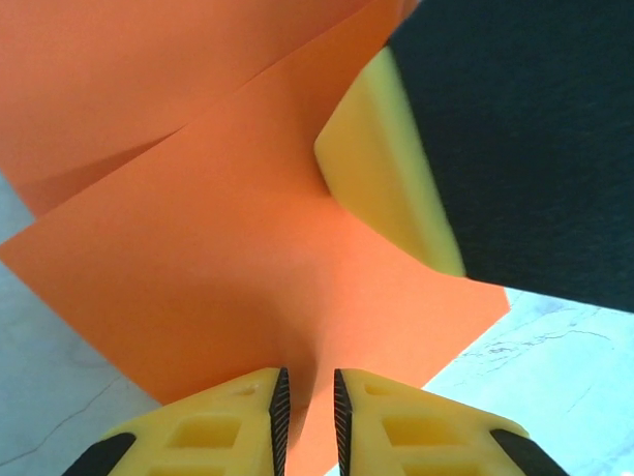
**Question:** How far is the surface at (344, 326) from me, looking through this camera? Measure in inches.
**Answer:** 4.0 in

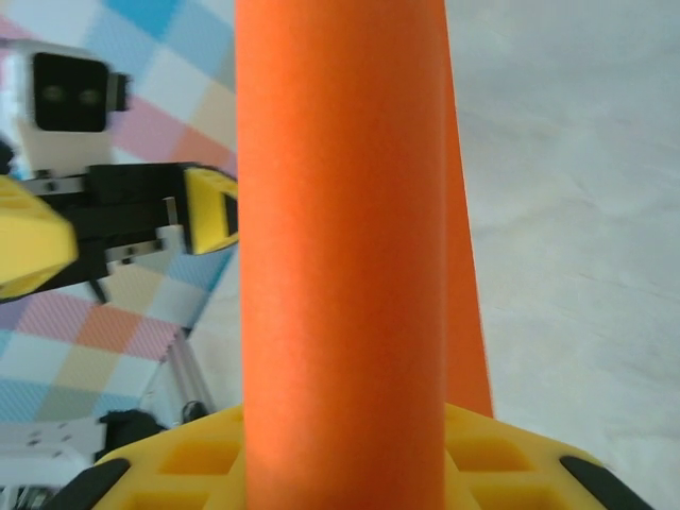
**Question:** How far is the surface at (153, 359) from me, looking through this camera? Measure in inches.
**Answer:** 32.3 in

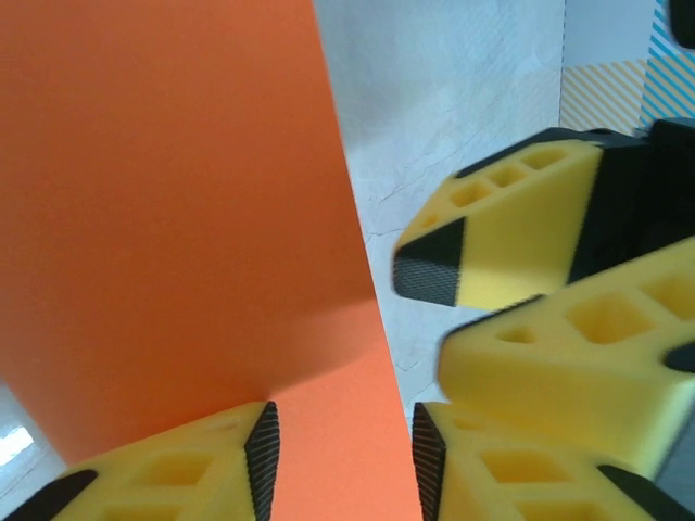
**Question:** How far is the surface at (137, 154) from me, looking through this camera? Measure in inches.
**Answer:** 2.8 in

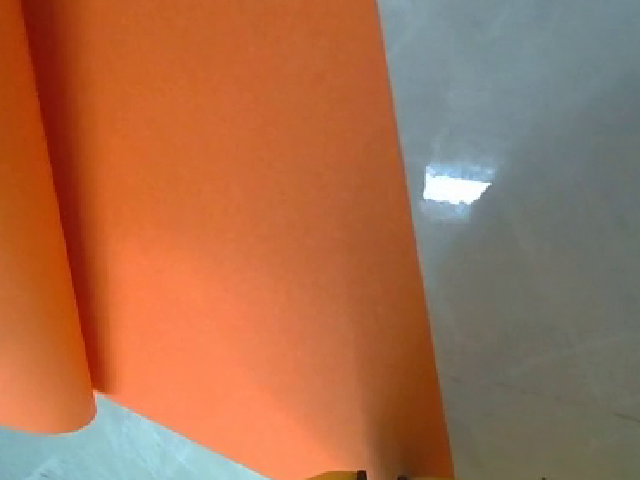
**Question:** How far is the surface at (333, 437) from me, looking through this camera? Measure in inches.
**Answer:** 3.8 in

